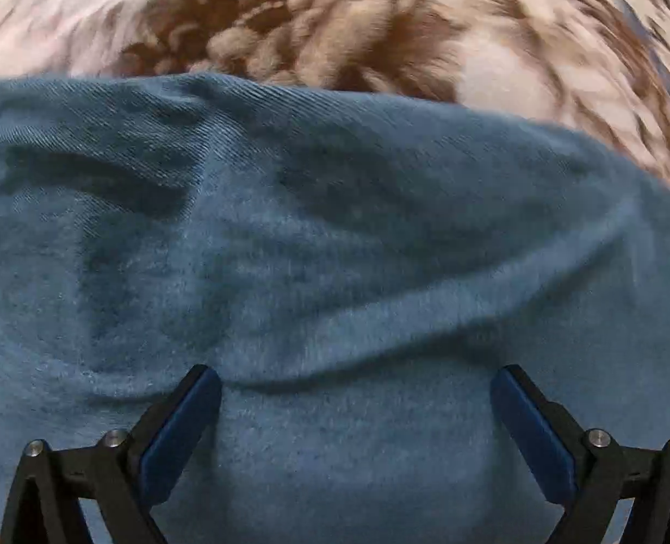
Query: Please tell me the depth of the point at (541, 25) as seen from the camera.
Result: Seen from the camera, the point at (541, 25) lies at a depth of 12.3 cm.
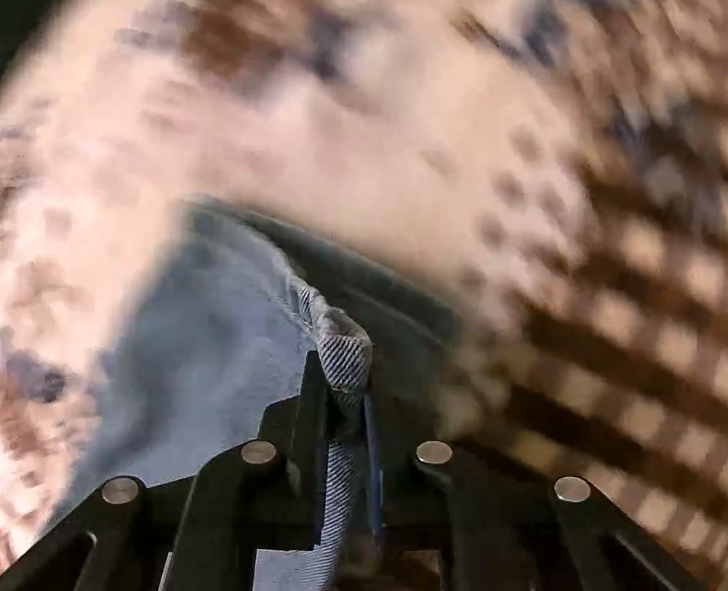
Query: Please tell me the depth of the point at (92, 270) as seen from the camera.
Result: Seen from the camera, the point at (92, 270) lies at a depth of 26.9 cm.
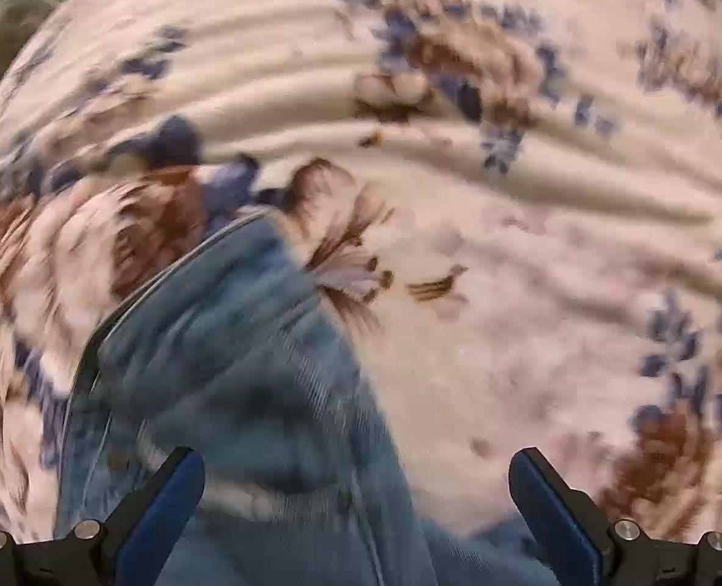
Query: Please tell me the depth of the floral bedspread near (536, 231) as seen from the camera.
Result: Seen from the camera, the floral bedspread near (536, 231) lies at a depth of 19.7 cm.
